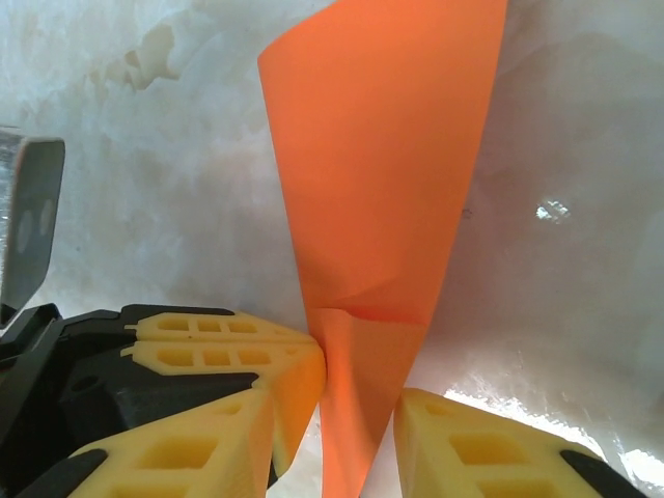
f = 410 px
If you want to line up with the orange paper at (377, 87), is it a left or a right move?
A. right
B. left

A.

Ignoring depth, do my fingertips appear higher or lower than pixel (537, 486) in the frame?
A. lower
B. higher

B.

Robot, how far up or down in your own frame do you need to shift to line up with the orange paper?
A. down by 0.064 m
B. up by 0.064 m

B.

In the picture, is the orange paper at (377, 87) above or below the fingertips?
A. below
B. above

B.

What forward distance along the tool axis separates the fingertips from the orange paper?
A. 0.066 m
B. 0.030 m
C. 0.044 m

A.

